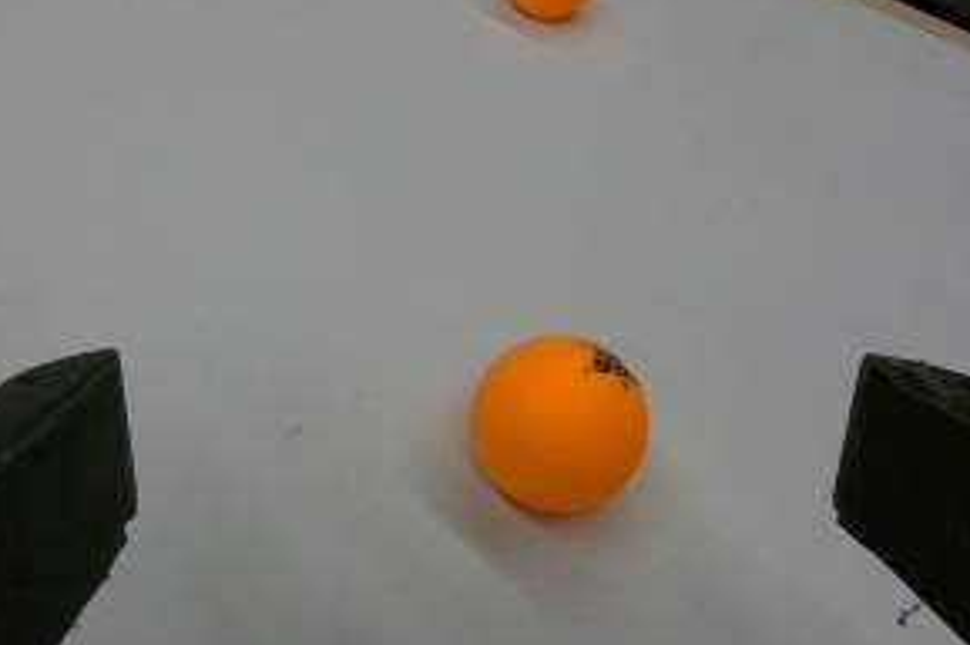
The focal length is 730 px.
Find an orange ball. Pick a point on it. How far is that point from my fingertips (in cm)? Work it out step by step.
Where the fingertips would meet: pixel (479, 374), depth ≈ 11.2 cm
Orange ball: pixel (558, 398), depth ≈ 15.0 cm
Forward = object depth - fingertip depth = 15.0 - 11.2 = 3.8 cm
Right of the fingertips ≈ 1.9 cm
Down from the fingertips ≈ 0.7 cm
Straight-line distance = √(forward² + right² + down²) = √(3.8² + 1.9² + 0.7²) = 4.3 cm
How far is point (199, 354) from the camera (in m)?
0.188
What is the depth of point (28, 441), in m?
0.067
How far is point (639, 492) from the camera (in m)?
0.180
